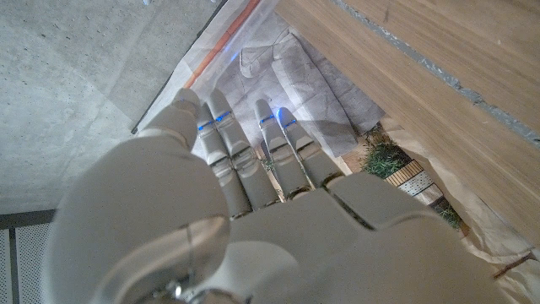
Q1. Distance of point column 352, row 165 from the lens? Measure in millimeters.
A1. 485 mm.

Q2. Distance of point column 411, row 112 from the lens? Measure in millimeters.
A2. 365 mm.

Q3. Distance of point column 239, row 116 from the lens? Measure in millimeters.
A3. 705 mm.

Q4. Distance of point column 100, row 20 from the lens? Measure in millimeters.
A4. 665 mm.

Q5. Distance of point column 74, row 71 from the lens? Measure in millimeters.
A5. 726 mm.

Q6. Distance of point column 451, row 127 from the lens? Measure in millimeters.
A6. 291 mm.

